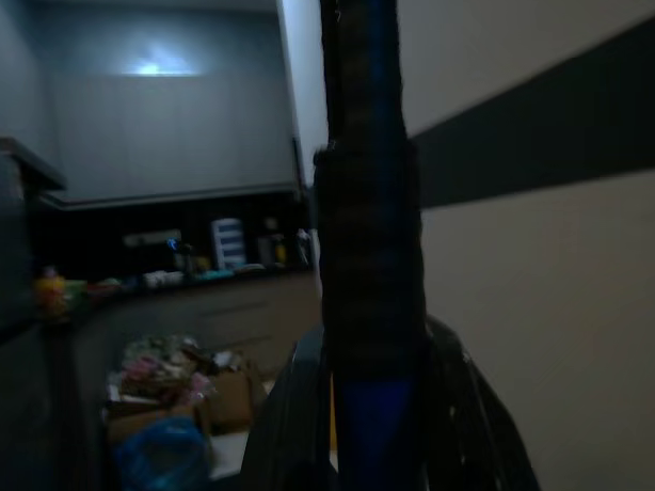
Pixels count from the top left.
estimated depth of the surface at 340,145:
2.9 inches.
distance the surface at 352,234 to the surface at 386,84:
1.0 inches.
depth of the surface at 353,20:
3.0 inches.
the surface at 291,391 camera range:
3.0 inches.
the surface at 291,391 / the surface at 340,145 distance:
1.7 inches.
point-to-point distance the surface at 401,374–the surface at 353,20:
2.5 inches.
